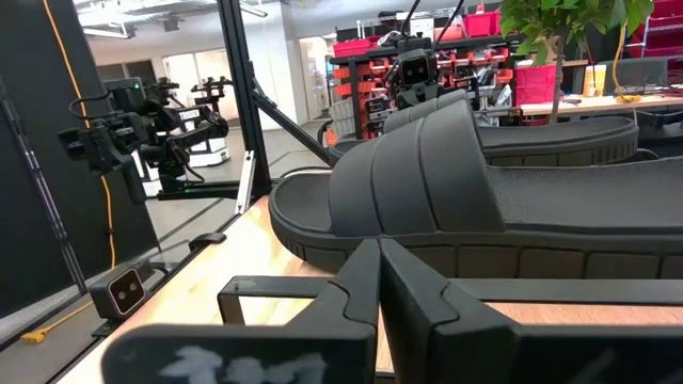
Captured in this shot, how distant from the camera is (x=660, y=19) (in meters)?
2.802

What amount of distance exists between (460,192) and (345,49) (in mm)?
2401

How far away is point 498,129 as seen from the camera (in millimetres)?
329

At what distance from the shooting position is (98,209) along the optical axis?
75.74 inches

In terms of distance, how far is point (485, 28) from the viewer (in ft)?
6.204

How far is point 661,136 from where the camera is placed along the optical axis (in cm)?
203.7

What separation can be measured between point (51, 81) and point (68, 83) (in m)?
0.079

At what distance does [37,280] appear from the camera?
5.442 feet

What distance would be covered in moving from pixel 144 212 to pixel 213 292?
7.002 ft

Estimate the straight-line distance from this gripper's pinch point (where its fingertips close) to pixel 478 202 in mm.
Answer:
68

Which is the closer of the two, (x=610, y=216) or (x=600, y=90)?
(x=610, y=216)

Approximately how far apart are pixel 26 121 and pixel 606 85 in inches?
122.01

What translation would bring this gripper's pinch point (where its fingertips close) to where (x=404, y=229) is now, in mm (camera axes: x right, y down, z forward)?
(19, -1, 57)

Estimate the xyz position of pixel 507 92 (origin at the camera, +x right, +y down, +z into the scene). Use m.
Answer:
(0.916, -0.568, 1.917)

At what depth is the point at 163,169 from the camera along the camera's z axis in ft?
2.698

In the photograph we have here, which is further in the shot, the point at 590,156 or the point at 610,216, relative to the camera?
the point at 590,156

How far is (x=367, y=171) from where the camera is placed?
0.179 m

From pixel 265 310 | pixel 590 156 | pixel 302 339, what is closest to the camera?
pixel 302 339

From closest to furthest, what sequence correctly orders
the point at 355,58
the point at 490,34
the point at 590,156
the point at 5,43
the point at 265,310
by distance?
the point at 590,156
the point at 265,310
the point at 5,43
the point at 490,34
the point at 355,58

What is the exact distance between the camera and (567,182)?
0.629 ft

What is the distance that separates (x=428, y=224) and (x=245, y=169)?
0.633 m

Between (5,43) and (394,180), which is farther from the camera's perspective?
(5,43)

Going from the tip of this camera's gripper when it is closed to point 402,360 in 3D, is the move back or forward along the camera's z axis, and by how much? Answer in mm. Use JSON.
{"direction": "back", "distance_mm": 33}

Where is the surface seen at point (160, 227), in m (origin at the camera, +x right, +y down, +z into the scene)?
(-1.429, 0.264, 2.692)

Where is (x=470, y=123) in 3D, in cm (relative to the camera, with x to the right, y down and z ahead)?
(5.9, -3.3, 16.2)

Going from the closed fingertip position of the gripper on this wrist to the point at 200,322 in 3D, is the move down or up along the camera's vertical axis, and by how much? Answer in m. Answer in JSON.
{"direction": "down", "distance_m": 0.125}

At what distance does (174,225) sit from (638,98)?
10.425 ft
